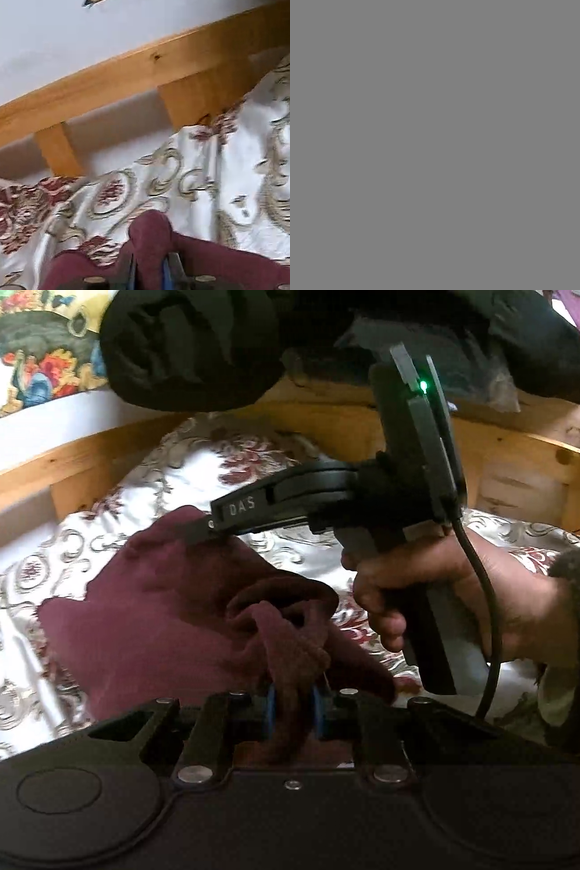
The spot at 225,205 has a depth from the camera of 32.0 cm.
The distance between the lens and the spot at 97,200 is 46.2 cm.
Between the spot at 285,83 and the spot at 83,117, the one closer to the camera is the spot at 285,83.
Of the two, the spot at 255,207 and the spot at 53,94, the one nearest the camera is the spot at 255,207.
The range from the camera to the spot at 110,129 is 53.9 cm.
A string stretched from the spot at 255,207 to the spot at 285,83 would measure 13.9 cm.
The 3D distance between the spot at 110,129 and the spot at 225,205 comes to 25.8 cm.
